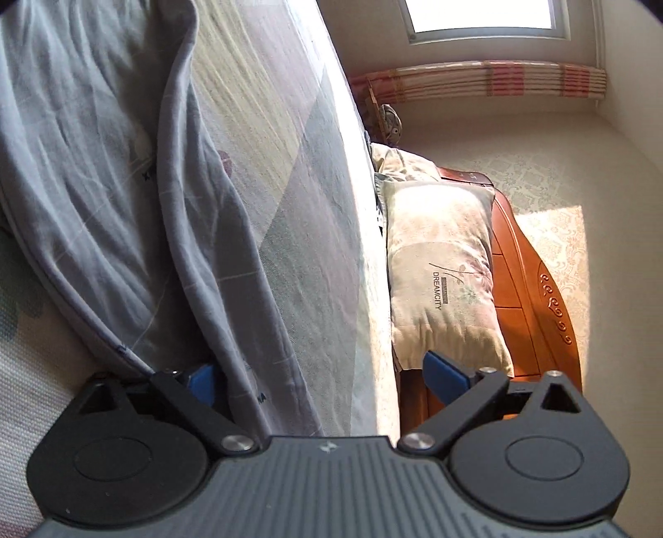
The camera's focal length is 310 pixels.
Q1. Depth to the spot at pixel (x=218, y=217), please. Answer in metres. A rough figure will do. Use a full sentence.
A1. Relative to the camera, the spot at pixel (x=218, y=217) sits at a depth of 0.13 m.

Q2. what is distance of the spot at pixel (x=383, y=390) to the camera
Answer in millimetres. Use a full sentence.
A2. Looking through the camera, the spot at pixel (x=383, y=390) is about 567 mm away.

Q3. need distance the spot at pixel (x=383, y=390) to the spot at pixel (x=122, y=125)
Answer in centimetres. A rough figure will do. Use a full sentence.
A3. As the crow flies, the spot at pixel (x=383, y=390) to the spot at pixel (x=122, y=125) is 58 cm.

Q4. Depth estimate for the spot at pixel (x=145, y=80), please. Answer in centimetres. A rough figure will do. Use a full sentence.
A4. Measured from the camera, the spot at pixel (x=145, y=80) is 11 cm away.

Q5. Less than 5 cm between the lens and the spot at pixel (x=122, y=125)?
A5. No.

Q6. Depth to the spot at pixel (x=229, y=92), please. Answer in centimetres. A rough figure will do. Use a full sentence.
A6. The depth of the spot at pixel (x=229, y=92) is 19 cm.

